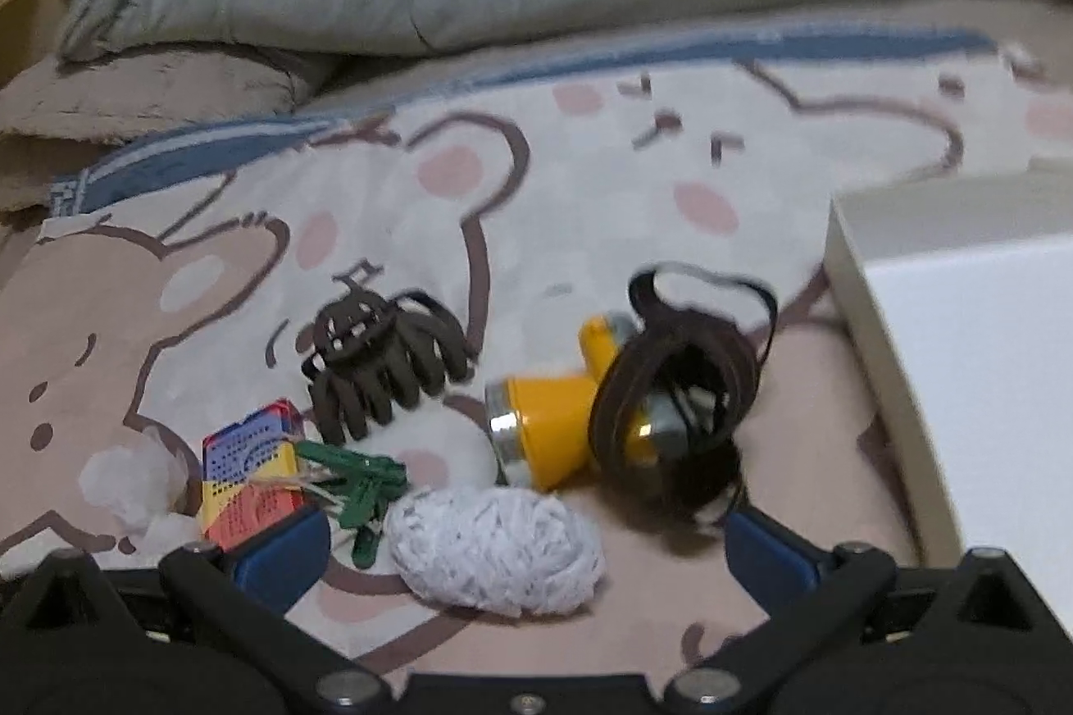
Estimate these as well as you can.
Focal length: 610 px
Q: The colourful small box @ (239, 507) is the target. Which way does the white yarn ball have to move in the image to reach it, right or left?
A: left
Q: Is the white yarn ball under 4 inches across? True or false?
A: true
